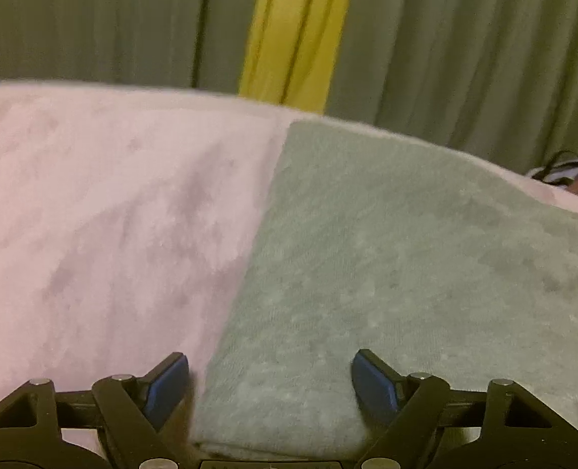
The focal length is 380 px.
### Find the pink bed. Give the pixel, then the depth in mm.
(x=41, y=237), 221 millimeters

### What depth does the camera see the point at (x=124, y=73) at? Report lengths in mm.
Roughly 1056 millimeters.

